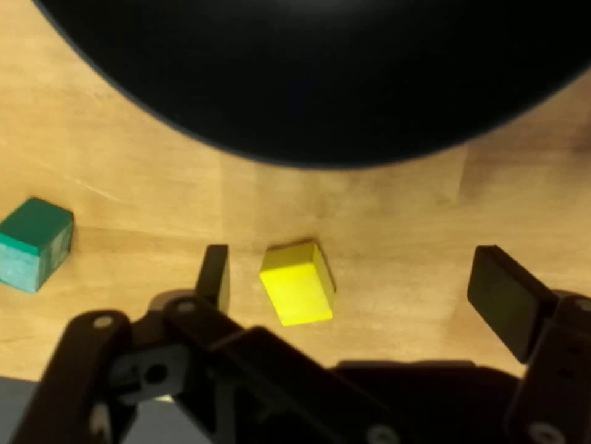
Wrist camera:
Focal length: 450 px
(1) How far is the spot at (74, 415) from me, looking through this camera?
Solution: 7.7 centimeters
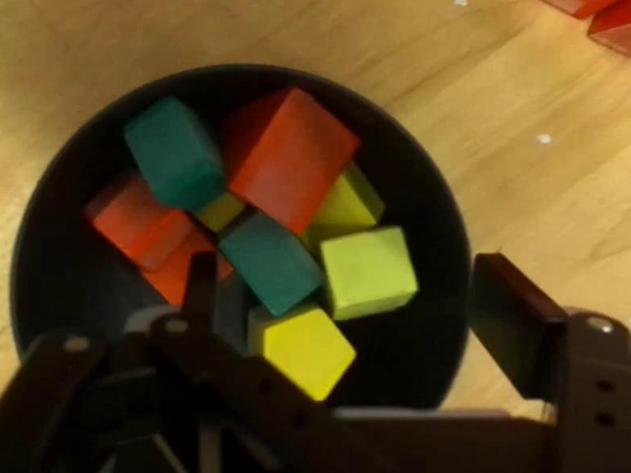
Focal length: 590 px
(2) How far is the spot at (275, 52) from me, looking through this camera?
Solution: 26.4 centimeters
